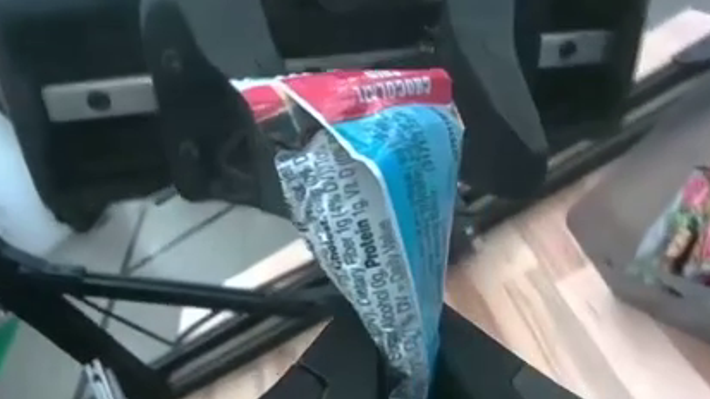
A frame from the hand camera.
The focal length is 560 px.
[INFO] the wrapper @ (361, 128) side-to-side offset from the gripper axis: 0.6 centimeters to the left.
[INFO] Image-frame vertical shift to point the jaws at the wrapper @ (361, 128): Up.
